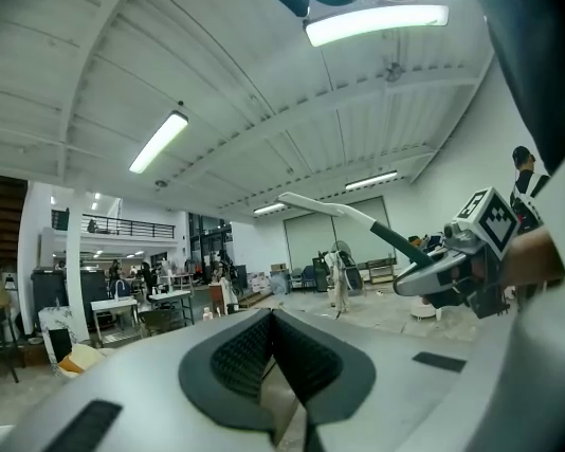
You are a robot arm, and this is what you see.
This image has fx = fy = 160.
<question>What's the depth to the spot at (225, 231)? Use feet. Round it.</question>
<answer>approximately 18 ft</answer>
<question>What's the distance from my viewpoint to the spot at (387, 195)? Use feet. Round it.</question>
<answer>approximately 15 ft</answer>
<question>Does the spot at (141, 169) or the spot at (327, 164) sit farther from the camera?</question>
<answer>the spot at (327, 164)</answer>
